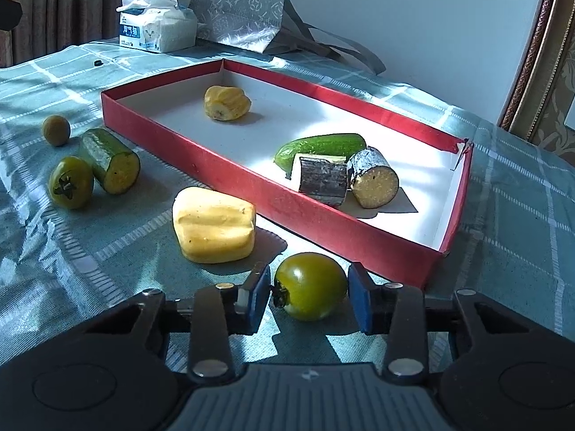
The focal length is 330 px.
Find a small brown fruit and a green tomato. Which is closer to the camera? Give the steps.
Small brown fruit: at (55, 131), depth ≈ 22.5 cm
Green tomato: at (309, 285), depth ≈ 14.4 cm
Depths: 14.4 < 22.5
Closer to the camera: green tomato
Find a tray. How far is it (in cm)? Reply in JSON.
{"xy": [267, 191], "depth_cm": 19.9}
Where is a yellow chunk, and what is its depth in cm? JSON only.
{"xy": [212, 225], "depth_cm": 17.6}
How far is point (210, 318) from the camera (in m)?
0.075
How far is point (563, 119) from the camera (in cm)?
50.8
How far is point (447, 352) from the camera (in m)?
0.144
